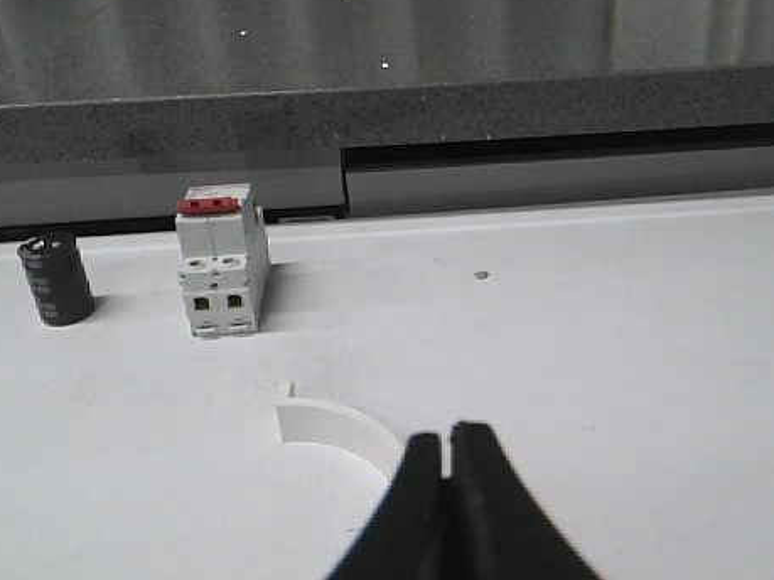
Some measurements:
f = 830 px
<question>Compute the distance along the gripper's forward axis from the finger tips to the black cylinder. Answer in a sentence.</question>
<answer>I'd say 13.1 in.</answer>
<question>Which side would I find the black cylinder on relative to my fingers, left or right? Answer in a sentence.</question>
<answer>For the black cylinder, it's left.</answer>
